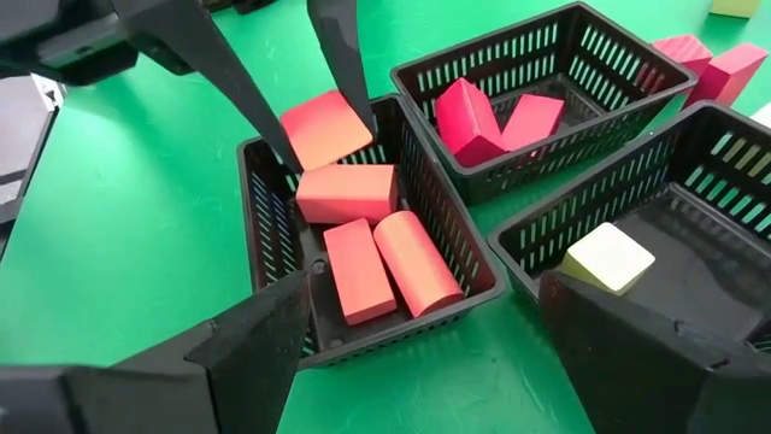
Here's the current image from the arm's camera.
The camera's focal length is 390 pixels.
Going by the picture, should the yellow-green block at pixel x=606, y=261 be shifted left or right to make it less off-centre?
left
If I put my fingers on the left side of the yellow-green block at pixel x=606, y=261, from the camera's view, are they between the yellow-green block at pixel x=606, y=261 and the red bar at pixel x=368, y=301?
yes
